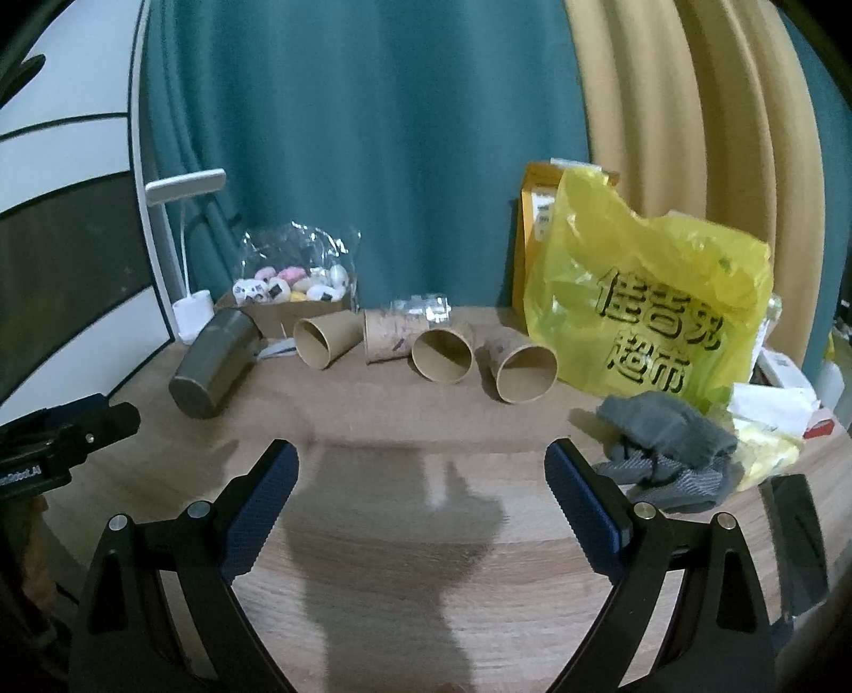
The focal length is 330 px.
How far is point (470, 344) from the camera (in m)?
0.37
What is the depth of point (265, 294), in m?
0.49
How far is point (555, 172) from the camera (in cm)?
37.0
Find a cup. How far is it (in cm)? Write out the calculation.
Position in the image: (338, 328)
Edges: (325, 315), (334, 359)
Apparent size = sqrt((334 - 325)^2 + (359 - 315)^2) = 45 px
Actual size: about 6.2 cm
Depth = focal length * actual size / apparent size = 330 * 6.2 / 45 = 45.5 cm
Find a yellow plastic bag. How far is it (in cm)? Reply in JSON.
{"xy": [640, 304], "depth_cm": 31.3}
